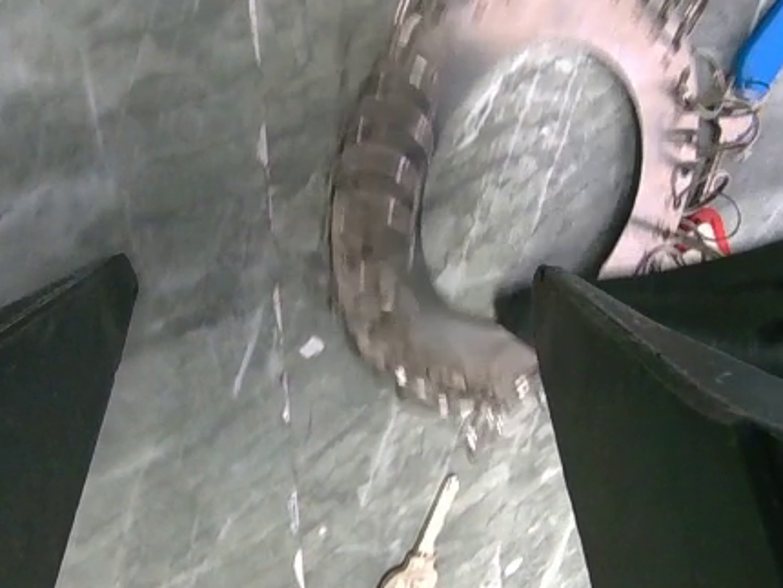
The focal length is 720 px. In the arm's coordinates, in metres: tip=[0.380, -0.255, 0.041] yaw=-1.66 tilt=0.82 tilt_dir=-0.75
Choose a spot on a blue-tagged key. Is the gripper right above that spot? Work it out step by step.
Blue-tagged key: pixel (782, 30)
Spot straight below the gripper: (272, 239)
Gap right in the picture ≈ 0.197 m
Gap up in the picture ≈ 0.047 m
Picture right, in the arm's axes = (cos(yaw), sin(yaw)) = (cos(-1.66), sin(-1.66)) = (-0.089, -0.996)
Picture up, in the arm's axes = (-sin(yaw), cos(yaw)) = (0.996, -0.089)
Move = gap right × picture right + gap up × picture up = 0.197 × (-0.089, -0.996) + 0.047 × (0.996, -0.089) = (0.029, -0.200) m
Target = tip + move = (0.380, -0.255) + (0.029, -0.200) = (0.409, -0.455) m
Length of the move = √(0.029² + (-0.200)²) = 0.202 m
Lined up (within 0.02 m)? 0.202 ≥ 0.02, so no
